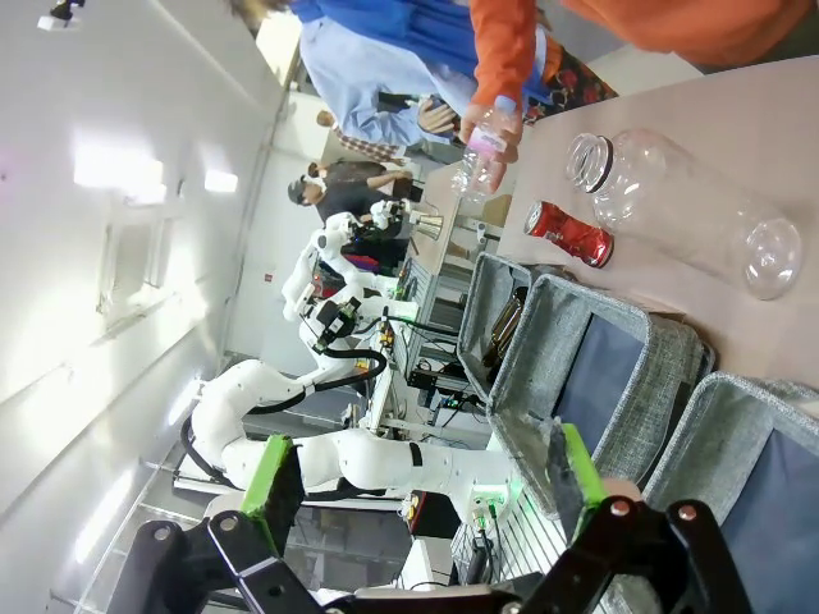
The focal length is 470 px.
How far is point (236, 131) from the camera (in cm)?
417.0
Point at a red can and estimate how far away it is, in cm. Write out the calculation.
Position in the image: (570, 233)
Opposite edges: (561, 250), (578, 218)
Apparent size = √((578 - 561)² + (250 - 218)²) = 36 px
Real size ≈ 5.1 cm
Depth = focal length × real size / apparent size = 470 × 5.1 / 36 = 66.6 cm
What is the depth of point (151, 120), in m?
2.72
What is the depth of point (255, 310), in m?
5.17
